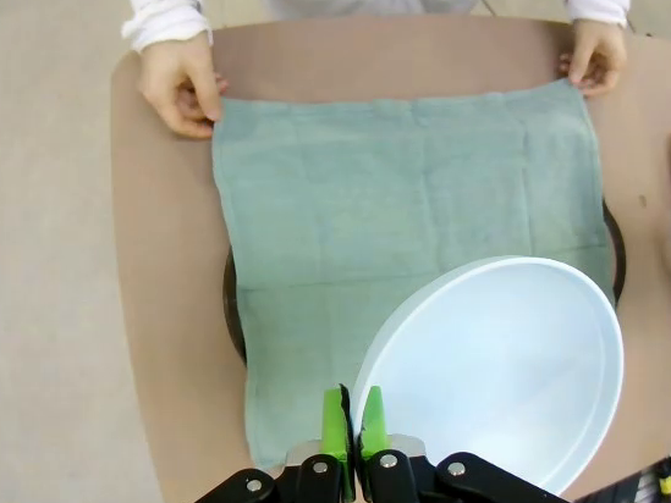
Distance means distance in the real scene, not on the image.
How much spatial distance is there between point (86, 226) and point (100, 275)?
14.5 cm

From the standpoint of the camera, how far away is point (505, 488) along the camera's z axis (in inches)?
3.30

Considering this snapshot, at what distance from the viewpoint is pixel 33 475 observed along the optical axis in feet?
3.36

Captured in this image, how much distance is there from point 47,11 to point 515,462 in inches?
64.80

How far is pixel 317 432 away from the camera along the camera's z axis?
401 mm

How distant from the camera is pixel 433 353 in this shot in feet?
0.51

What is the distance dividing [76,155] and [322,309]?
41.89 inches

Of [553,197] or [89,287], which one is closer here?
[553,197]

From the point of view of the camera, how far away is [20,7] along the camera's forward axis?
1.08 m

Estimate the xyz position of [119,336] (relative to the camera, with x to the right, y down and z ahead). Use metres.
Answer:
(-0.597, 0.235, 1.111)

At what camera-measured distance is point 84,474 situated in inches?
41.85

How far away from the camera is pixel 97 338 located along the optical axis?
1.10 metres

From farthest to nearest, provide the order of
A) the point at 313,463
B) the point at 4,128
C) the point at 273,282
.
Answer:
the point at 4,128 > the point at 273,282 > the point at 313,463

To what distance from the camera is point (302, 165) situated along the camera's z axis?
40.7 centimetres

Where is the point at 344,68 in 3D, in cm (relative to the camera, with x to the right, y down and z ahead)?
(0.9, -18.9, 43.4)

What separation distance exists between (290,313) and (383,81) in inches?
10.09

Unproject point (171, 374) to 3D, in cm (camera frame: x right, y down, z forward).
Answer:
(-15.6, 11.7, 39.2)

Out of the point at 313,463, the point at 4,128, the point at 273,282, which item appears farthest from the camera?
the point at 4,128

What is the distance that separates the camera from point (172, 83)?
0.36 metres

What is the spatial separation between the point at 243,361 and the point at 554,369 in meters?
0.30

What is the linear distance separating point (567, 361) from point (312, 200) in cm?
28.9

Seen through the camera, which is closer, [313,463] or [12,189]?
[313,463]
